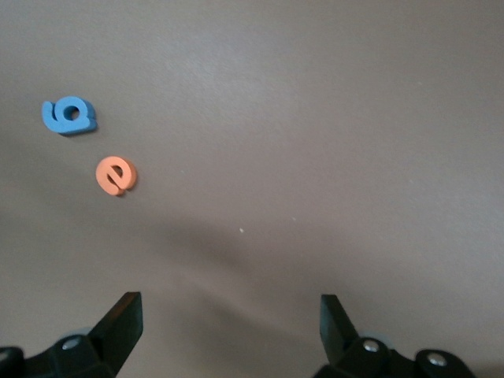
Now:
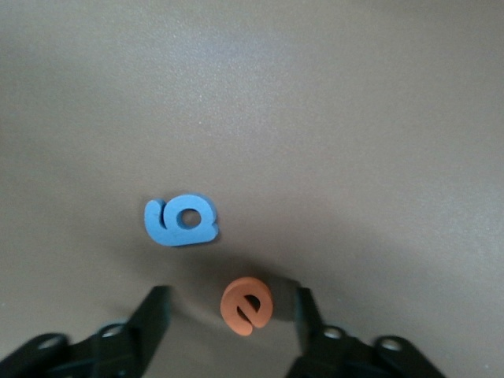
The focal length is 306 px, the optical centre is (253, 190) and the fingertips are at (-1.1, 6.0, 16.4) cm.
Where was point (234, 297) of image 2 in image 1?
[105, 167]
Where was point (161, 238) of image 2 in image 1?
[53, 126]
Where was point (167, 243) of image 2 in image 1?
[57, 130]
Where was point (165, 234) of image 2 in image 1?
[56, 124]
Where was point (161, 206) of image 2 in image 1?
[52, 105]
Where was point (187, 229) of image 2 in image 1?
[71, 120]
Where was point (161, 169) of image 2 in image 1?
[54, 81]
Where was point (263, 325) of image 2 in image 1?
[125, 186]
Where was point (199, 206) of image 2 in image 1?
[78, 104]
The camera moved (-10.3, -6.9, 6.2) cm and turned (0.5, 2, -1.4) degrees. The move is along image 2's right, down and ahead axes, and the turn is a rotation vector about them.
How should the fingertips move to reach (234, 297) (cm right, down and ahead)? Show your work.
Match in image 1: (105, 167)
Lens distortion: small
Without the rotation = (105, 167) rotated by (-0.5, -2, 1.4) degrees = (92, 165)
Shift in x = 92 - 234 = -142 px
Pixels from centre = 92 - 253 = -161 px
Depth = (focal length * move right - pixels from centre * move ahead) / shift = (306 * (-10.3) - (-161) * 6.2) / (-142) = (-3151.8 - (-998.2)) / (-142) = -2153.6 / (-142) = 15.2 cm
Right of the camera = (x - centre x) * depth / focal length = (234 - 253) * 15.2 / 306 = -0.9 cm
Down from the camera = (y - centre y) * depth / focal length = (297 - 190) * 15.2 / 306 = 5.3 cm
Offset = (right, down, depth) - fingertips = (-0.9, 5.3, 15.2) - (-1.1, 6.0, 16.4) = (0.2, -0.7, -1.2) cm
Between the fingers? yes
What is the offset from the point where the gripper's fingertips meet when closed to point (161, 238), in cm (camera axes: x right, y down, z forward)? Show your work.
Match in image 1: (53, 126)
Lens distortion: small
Without the rotation = (53, 126) rotated by (-0.5, -2, 1.4) degrees = (39, 122)
Shift in x = 39 - 161 = -122 px
Pixels from centre = 39 - 253 = -214 px
Depth = (focal length * move right - pixels from centre * move ahead) / shift = (306 * (-10.3) - (-214) * 6.2) / (-122) = (-3151.8 - (-1326.8)) / (-122) = -1825 / (-122) = 15.0 cm
Right of the camera = (x - centre x) * depth / focal length = (161 - 253) * 15.0 / 306 = -4.5 cm
Down from the camera = (y - centre y) * depth / focal length = (238 - 190) * 15.0 / 306 = 2.4 cm
Offset = (right, down, depth) - fingertips = (-4.5, 2.4, 15.0) - (-1.1, 6.0, 16.4) = (-3.4, -3.6, -1.4) cm
Between the fingers? no
